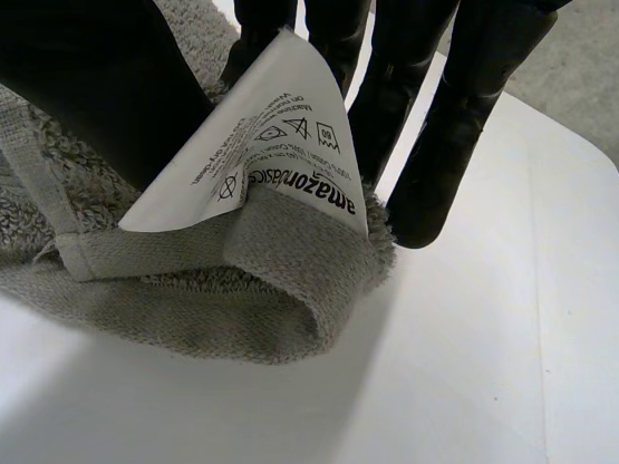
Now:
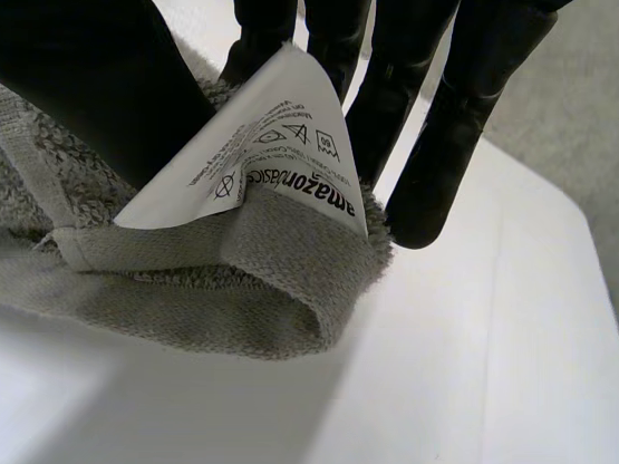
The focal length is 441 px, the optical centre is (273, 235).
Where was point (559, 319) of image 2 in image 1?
[604, 260]
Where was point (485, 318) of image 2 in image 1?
[529, 256]
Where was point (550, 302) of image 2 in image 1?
[593, 244]
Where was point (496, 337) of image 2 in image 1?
[543, 275]
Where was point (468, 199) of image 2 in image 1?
[495, 142]
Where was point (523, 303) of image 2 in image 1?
[566, 244]
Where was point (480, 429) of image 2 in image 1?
[538, 369]
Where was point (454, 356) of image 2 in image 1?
[501, 292]
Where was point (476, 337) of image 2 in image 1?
[522, 274]
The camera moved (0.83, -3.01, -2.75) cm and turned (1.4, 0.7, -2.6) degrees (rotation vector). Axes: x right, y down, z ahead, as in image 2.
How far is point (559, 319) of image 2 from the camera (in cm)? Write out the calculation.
Same point in image 1: (604, 260)
Lens distortion: small
Without the rotation = (604, 260) rotated by (-1.4, -0.7, 2.6) degrees = (595, 285)
Shift in x = 595 - 559 = 36 px
Pixels from centre = 595 - 273 = 322 px
Depth = (focal length × move right - pixels from centre × move ahead) / shift = (441 × 0.83 - 322 × (-2.75)) / 36 = (366.03 - (-885.5)) / 36 = 1251.53 / 36 = 34.8 cm
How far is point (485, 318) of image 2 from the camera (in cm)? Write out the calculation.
Same point in image 1: (529, 256)
Lens distortion: small
Without the rotation = (529, 256) rotated by (-1.4, -0.7, 2.6) degrees = (521, 278)
Shift in y = 278 - 318 = -40 px
Pixels from centre = 278 - 235 = 43 px
Depth = (focal length × move down - pixels from centre × move ahead) / shift = (441 × (-3.01) - 43 × (-2.75)) / (-40) = (-1327.41 - (-118.25)) / (-40) = -1209.16 / (-40) = 30.2 cm
